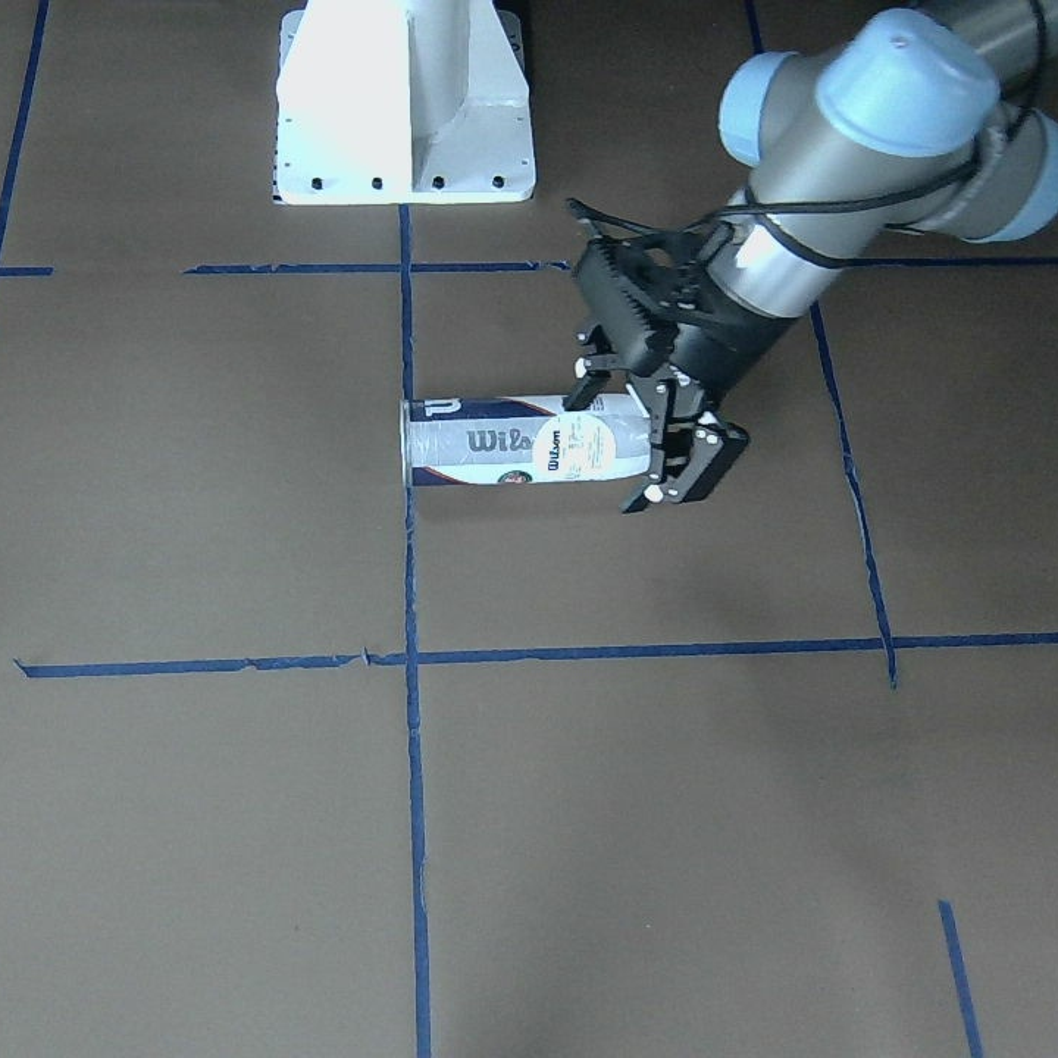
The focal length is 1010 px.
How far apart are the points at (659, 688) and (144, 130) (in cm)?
76.9
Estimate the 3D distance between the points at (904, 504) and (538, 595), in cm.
34.7
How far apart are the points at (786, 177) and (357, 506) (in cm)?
47.4
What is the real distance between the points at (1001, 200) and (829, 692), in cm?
41.9
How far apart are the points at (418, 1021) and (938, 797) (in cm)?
44.0
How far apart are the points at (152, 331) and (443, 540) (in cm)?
34.8
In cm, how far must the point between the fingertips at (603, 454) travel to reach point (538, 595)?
17.7
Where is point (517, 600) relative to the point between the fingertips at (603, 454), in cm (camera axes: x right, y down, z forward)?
-5.6, 11.2, 13.2
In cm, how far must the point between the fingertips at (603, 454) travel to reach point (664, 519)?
19.3
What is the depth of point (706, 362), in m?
0.607
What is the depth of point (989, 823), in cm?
80.0
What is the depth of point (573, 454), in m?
0.851
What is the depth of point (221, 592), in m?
0.848
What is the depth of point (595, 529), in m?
0.886
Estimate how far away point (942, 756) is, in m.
0.818
